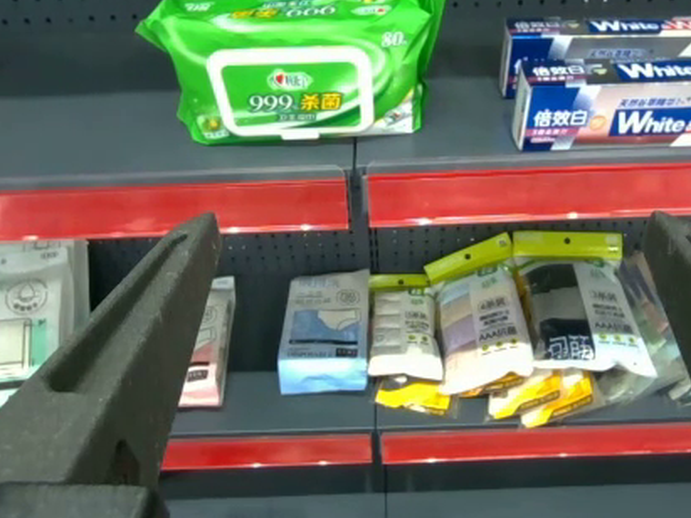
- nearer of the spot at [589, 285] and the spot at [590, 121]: spot at [590, 121]
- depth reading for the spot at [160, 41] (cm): 41
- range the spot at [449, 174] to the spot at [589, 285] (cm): 43
